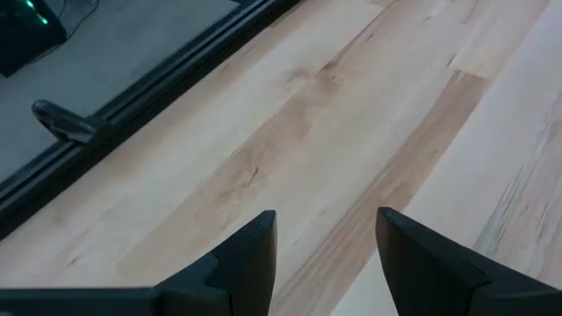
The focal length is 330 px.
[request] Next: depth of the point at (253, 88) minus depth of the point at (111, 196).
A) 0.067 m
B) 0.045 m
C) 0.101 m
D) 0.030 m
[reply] B
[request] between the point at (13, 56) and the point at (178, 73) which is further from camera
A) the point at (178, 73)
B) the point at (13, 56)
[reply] B
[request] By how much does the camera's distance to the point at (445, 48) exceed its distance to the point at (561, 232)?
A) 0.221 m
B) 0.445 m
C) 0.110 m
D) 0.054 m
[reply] C
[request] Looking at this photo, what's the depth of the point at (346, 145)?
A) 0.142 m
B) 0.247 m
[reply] B
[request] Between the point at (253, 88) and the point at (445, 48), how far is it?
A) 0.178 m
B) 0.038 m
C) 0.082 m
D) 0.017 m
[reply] A
